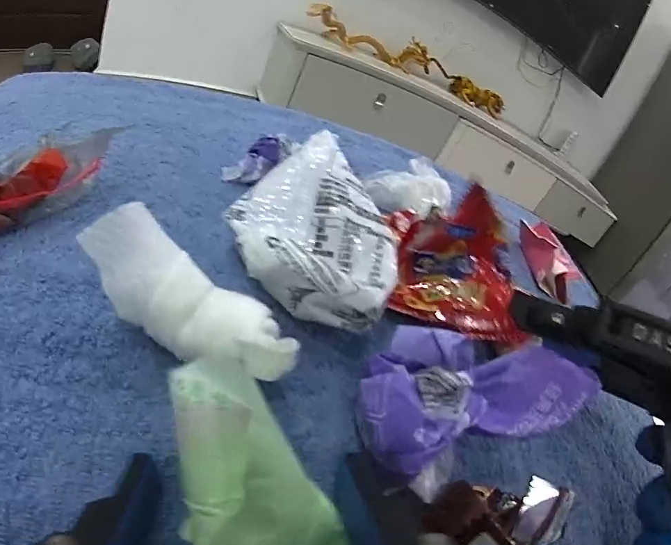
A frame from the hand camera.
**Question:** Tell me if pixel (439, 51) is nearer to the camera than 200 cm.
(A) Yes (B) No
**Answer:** (A) Yes

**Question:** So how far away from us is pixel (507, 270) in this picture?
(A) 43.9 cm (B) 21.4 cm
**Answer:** (B) 21.4 cm

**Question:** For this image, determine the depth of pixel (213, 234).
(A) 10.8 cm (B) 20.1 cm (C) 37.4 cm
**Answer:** (B) 20.1 cm

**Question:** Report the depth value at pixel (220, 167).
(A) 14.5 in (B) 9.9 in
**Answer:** (B) 9.9 in

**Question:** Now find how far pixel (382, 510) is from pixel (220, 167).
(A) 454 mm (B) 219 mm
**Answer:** (B) 219 mm

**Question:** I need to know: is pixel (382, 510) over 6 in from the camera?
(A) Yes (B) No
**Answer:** (B) No

